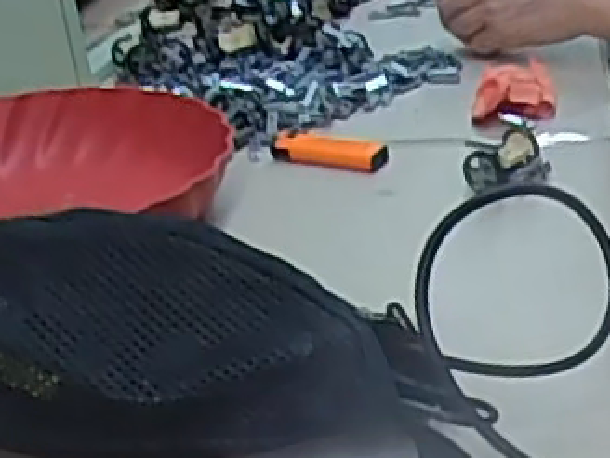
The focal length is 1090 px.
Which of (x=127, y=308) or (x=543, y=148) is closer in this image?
(x=127, y=308)

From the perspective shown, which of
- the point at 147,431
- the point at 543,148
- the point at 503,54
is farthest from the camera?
the point at 503,54

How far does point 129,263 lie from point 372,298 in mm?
275

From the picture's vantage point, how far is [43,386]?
43.2 cm

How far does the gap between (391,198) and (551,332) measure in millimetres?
140

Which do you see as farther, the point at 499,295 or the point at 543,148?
the point at 543,148

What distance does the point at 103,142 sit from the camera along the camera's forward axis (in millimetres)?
777

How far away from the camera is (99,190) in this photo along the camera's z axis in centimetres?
77.2

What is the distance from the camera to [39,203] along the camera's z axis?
78.4 cm

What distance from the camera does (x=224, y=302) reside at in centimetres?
44.4

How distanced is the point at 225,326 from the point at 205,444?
0.155 feet

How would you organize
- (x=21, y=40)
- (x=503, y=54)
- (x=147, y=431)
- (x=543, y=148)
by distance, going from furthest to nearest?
(x=21, y=40) → (x=503, y=54) → (x=543, y=148) → (x=147, y=431)

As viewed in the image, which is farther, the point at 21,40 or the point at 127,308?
the point at 21,40

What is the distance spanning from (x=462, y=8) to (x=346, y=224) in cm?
27.7

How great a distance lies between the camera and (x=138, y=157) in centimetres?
75.5

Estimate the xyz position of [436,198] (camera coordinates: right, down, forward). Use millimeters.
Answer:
(83, -20, 693)

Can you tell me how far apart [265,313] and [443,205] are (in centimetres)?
27.3

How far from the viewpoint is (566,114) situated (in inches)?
29.51

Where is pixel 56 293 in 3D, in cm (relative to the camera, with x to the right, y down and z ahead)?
(-9.9, 2.6, 44.6)

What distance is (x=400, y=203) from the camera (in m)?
0.692

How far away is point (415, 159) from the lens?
0.733 metres

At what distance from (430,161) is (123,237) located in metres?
0.311

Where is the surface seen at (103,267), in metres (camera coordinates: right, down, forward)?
(-0.082, 0.016, 0.455)
